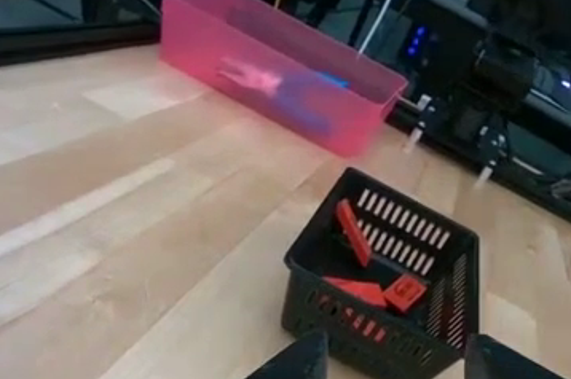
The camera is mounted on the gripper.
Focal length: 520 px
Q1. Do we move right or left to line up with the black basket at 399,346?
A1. From what I can see, right.

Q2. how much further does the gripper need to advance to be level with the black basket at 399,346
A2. 150 mm or so.

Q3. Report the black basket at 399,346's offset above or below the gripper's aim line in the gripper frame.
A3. Shift 81 mm down.

